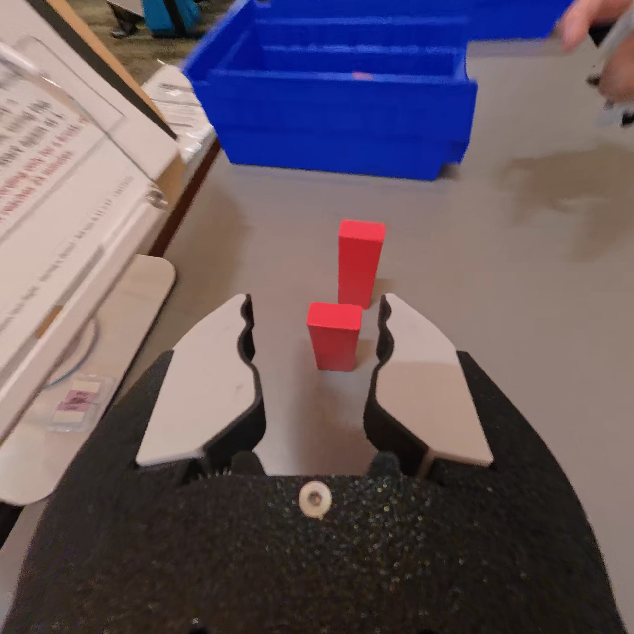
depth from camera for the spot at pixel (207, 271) 11.2 in
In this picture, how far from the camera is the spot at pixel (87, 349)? 9.5 in
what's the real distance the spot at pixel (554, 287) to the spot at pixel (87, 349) 17.0 in
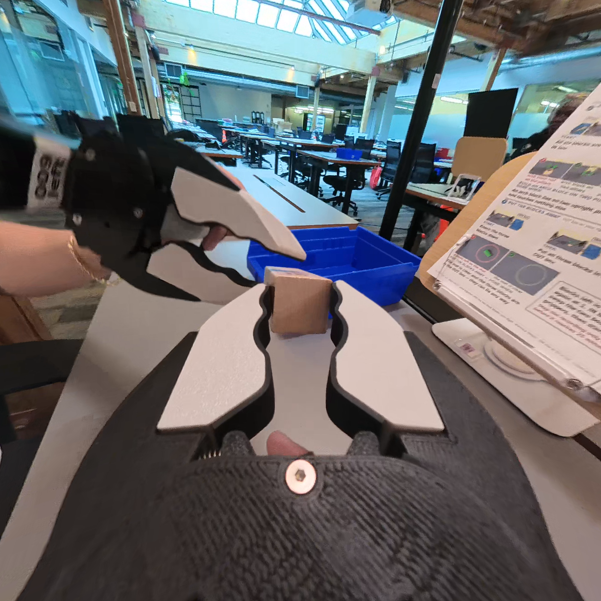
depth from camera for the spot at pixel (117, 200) 6.1 in
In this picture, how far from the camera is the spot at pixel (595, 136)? 12.2 in
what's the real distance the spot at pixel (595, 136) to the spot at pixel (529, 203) 3.6 in
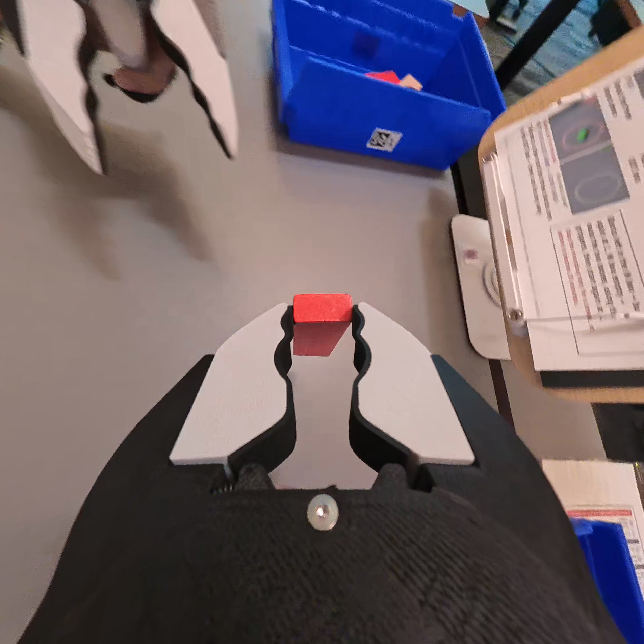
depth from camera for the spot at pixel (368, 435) 2.8 in
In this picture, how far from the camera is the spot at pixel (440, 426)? 2.7 in
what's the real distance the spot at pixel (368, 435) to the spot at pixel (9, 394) 11.5 in
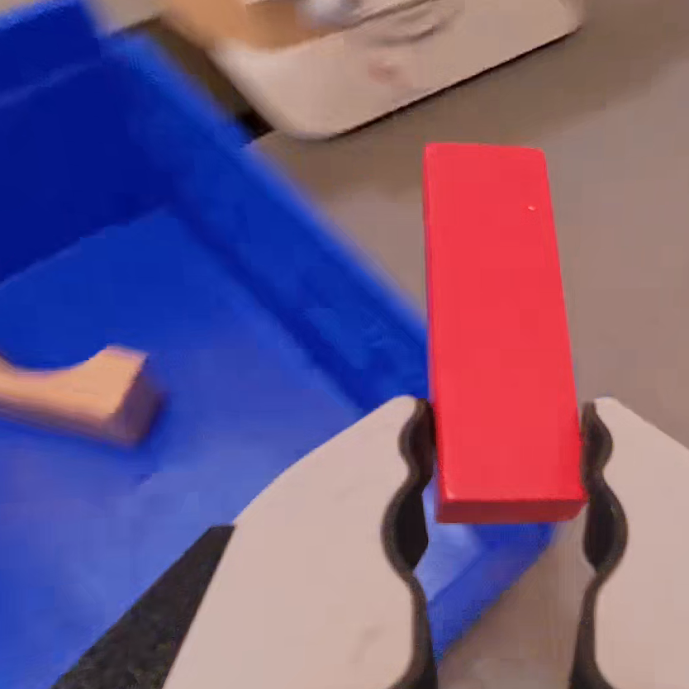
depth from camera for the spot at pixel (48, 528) 12.5 in
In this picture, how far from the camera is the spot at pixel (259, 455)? 12.9 in
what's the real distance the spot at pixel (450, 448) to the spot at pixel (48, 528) 9.8 in
